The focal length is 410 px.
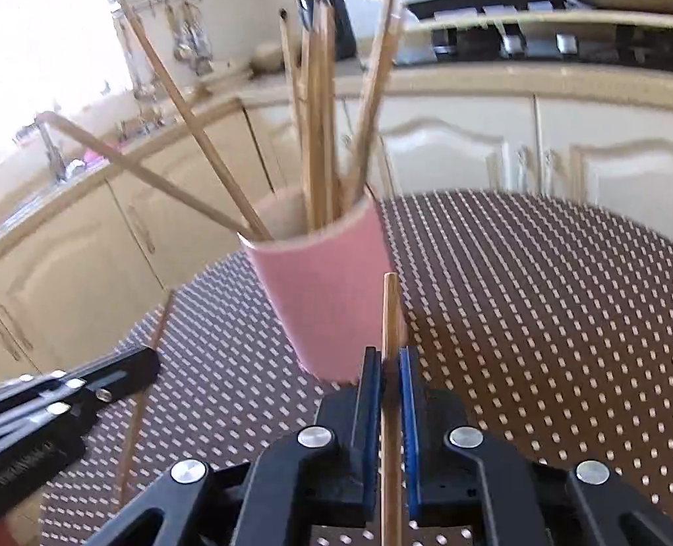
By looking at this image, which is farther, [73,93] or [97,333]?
[73,93]

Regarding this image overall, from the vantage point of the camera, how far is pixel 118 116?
4.261ft

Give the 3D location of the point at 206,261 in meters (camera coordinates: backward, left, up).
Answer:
(-1.126, 0.373, 0.030)

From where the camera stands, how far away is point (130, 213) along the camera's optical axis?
933 millimetres

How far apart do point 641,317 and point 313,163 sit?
248 millimetres

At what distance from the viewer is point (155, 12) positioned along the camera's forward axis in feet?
4.081

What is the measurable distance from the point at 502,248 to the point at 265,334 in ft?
0.700

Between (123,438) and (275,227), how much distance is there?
20.8 cm

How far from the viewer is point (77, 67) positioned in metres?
1.199

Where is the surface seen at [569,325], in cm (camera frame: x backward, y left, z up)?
(-24.2, -15.6, -3.7)

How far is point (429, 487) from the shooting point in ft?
0.225

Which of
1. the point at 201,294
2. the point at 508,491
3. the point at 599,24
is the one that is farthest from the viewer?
the point at 599,24

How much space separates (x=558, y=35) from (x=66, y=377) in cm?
72.9

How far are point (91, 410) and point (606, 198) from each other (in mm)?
656

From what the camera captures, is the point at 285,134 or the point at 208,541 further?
the point at 285,134

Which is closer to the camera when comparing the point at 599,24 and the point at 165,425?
the point at 165,425

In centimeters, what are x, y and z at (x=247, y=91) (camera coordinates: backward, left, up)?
(-105.2, 26.3, 50.6)

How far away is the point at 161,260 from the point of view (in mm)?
1027

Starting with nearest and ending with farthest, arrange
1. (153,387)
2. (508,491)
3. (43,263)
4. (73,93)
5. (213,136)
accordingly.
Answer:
(508,491)
(153,387)
(43,263)
(213,136)
(73,93)

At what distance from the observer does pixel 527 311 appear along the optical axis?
0.869ft

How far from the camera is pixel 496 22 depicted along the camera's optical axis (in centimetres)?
58.5

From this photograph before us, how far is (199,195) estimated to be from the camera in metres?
1.058

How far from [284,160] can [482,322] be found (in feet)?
3.025
